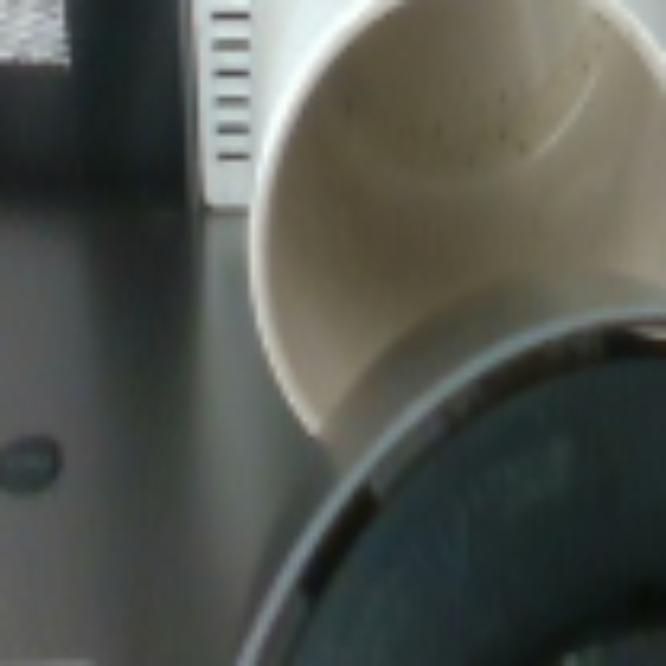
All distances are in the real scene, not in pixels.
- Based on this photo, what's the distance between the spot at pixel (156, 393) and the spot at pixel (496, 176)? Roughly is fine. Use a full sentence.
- The segment joining the spot at pixel (156, 393) and the spot at pixel (496, 176) has a length of 9 cm.
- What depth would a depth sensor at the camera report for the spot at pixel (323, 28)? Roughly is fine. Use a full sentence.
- Looking through the camera, the spot at pixel (323, 28) is about 31 cm away.
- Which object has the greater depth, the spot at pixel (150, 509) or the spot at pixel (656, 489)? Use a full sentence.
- Seen from the camera, of the spot at pixel (150, 509) and the spot at pixel (656, 489) the further one is the spot at pixel (150, 509).
